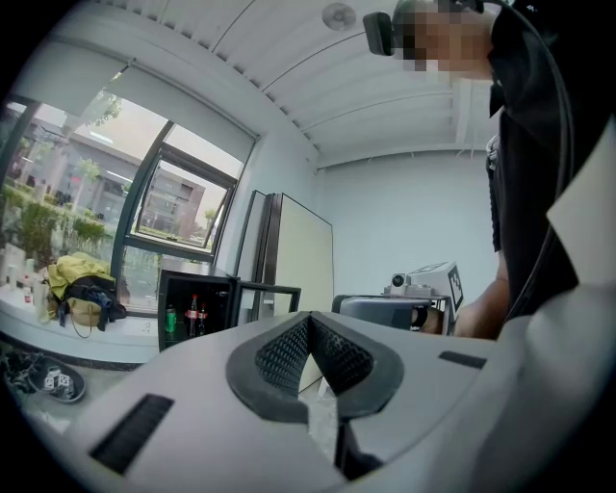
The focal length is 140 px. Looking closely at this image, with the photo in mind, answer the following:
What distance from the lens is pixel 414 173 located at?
1380mm

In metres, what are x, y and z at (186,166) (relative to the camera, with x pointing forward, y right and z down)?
(1.027, -1.154, -0.743)

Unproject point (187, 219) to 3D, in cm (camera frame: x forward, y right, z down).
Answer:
(122.1, -124.3, -26.4)

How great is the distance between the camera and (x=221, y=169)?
1.321m

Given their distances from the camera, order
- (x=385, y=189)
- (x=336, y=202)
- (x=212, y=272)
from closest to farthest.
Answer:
(x=212, y=272) → (x=385, y=189) → (x=336, y=202)

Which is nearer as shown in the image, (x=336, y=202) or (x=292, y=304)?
(x=292, y=304)

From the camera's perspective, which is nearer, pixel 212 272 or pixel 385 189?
pixel 212 272

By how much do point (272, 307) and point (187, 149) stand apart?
63.53 inches

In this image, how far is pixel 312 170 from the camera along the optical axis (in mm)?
2065

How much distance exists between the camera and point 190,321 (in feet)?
2.148

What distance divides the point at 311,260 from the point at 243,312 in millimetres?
799

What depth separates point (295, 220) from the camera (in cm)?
130.7

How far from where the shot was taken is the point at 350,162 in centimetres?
189.4

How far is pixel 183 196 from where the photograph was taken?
114.8 centimetres

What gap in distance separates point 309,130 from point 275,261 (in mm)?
1740

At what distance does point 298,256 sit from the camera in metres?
1.266

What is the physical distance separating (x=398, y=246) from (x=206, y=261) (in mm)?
1984

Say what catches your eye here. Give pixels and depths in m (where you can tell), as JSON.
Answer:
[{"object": "small black fridge", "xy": [195, 306], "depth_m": 0.655}, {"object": "yellow bag", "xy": [85, 312]}, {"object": "green can", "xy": [171, 321]}]
